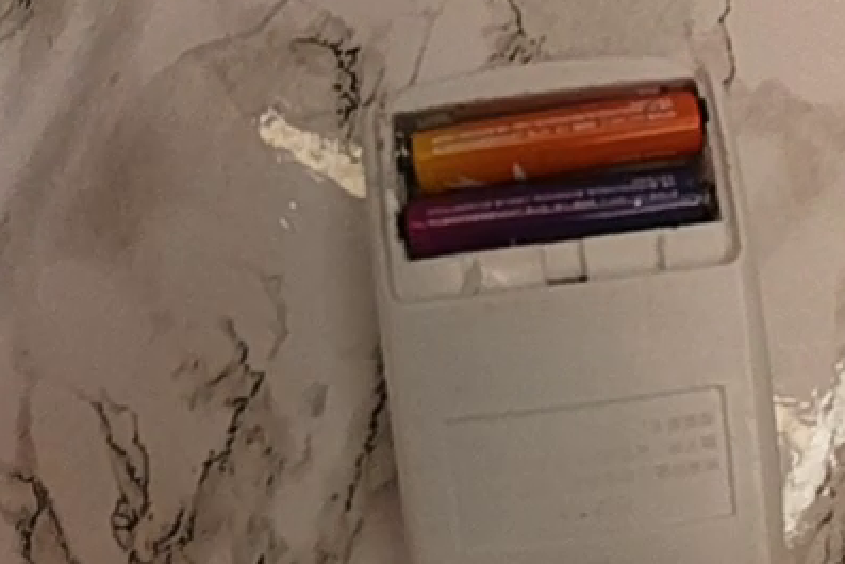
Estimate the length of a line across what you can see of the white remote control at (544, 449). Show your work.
True size ≈ 5.2 cm
Endpoints: (399, 467), (773, 423)
Size in pixels = √((773 - 399)² + (467 - 423)²) = 377 px
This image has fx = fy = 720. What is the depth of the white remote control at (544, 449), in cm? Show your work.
Distance = focal length · true size / size in pixels = 720 · 5.2 / 377 = 9.9 cm
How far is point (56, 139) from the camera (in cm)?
12.0
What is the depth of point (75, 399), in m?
0.118
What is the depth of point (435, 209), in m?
0.101
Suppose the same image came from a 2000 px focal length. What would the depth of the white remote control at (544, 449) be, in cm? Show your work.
Distance = focal length · true size / size in pixels = 2000 · 5.2 / 377 = 27.6 cm
